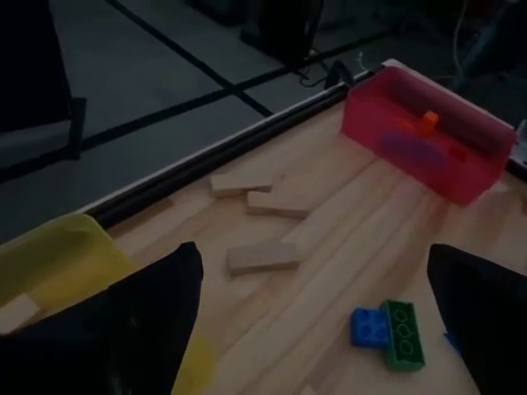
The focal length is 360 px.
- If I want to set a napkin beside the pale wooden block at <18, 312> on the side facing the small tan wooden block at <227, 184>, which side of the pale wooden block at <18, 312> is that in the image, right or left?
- right
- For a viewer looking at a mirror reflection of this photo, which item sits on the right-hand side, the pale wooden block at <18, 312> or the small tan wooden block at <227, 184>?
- the pale wooden block
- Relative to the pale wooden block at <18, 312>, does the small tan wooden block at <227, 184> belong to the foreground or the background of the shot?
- the background
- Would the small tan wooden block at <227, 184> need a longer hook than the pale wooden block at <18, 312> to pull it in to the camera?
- yes
